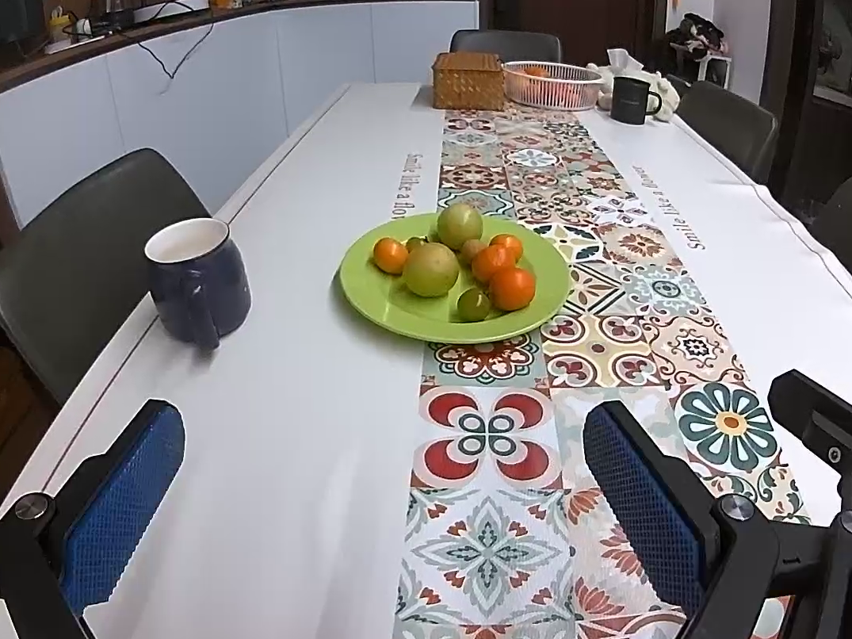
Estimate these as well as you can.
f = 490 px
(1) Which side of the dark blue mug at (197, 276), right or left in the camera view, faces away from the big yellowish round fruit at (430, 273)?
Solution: left
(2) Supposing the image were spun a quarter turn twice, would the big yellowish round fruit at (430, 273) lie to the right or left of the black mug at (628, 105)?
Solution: right
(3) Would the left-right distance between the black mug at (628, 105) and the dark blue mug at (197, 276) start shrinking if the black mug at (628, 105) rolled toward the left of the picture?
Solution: yes
